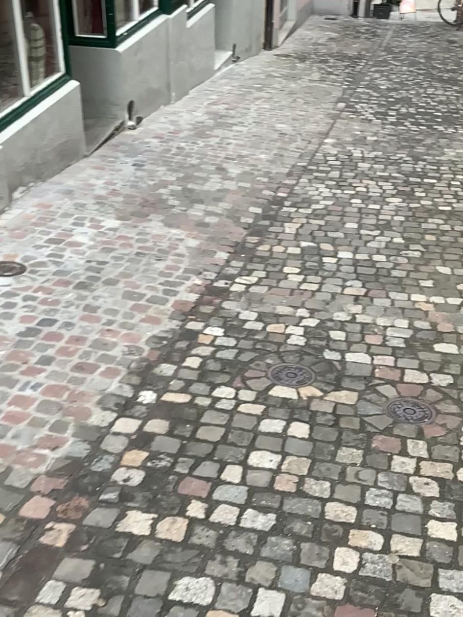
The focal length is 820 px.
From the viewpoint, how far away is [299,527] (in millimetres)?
2371

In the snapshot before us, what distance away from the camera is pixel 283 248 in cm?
446

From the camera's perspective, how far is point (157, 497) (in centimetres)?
249

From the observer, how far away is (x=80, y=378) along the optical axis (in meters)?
3.09

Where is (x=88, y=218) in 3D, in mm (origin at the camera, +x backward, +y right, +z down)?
(-4672, -817, -517)

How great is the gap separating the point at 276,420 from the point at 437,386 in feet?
2.24

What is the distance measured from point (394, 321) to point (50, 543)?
194cm

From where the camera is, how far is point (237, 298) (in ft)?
12.6

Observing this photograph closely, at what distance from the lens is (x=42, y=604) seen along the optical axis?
2.07 metres

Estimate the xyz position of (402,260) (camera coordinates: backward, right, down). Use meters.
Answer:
(-4.34, 0.92, -0.26)

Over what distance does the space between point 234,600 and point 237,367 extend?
1.24 meters

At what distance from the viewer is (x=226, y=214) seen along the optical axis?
491 cm

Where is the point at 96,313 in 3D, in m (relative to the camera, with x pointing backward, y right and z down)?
(-3.59, -0.59, 0.02)

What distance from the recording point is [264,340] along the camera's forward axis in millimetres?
3453

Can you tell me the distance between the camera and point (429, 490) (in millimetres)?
2543
